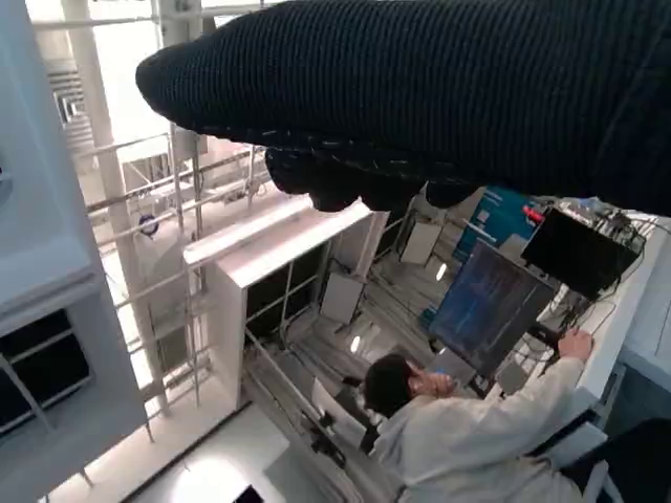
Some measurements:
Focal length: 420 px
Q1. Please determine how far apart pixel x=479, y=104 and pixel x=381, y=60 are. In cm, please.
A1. Around 1.6 cm

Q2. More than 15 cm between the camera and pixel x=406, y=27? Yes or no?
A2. No

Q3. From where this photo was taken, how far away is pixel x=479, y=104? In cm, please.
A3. Around 6.0 cm

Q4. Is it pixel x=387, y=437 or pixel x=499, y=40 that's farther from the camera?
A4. Pixel x=387, y=437

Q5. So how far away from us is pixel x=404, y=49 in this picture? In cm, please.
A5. Around 6.2 cm

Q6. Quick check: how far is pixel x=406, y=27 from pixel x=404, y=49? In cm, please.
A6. Around 0.3 cm

